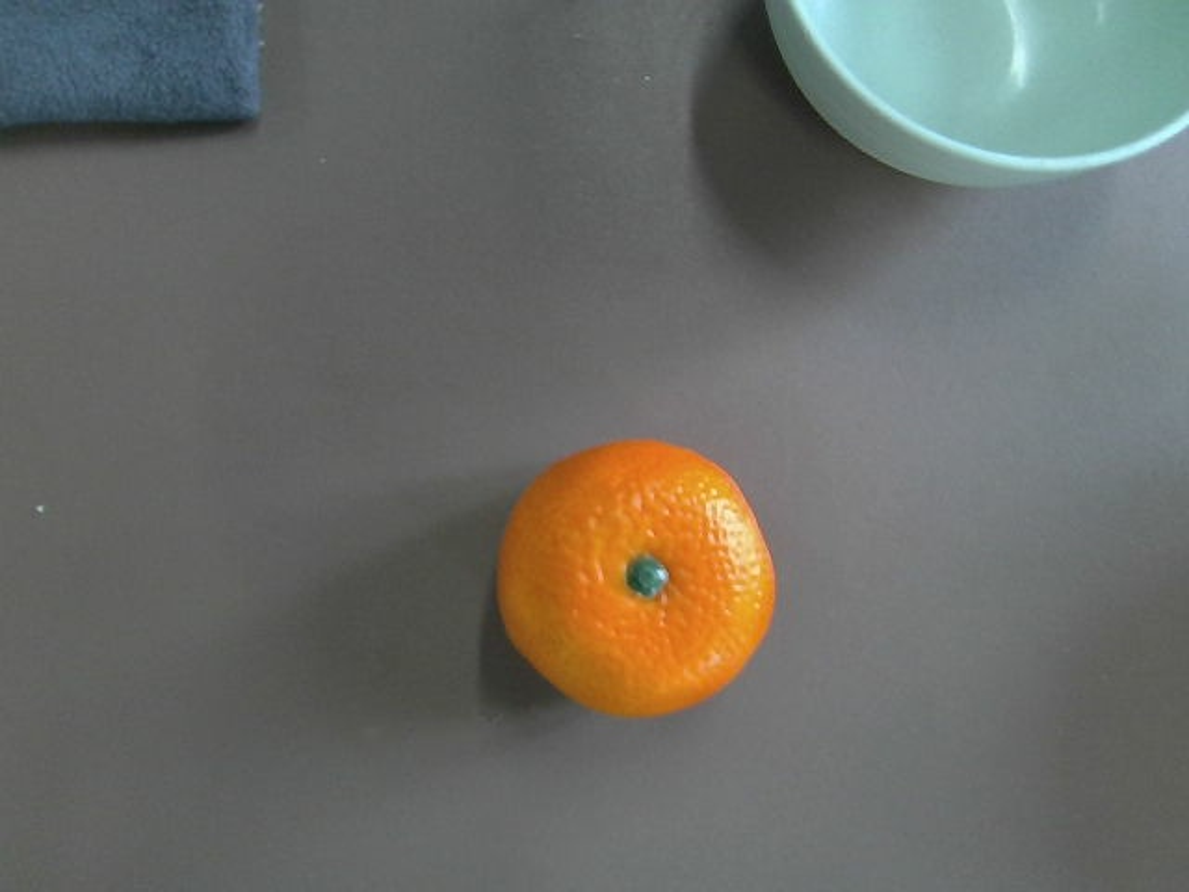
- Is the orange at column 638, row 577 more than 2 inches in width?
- Yes
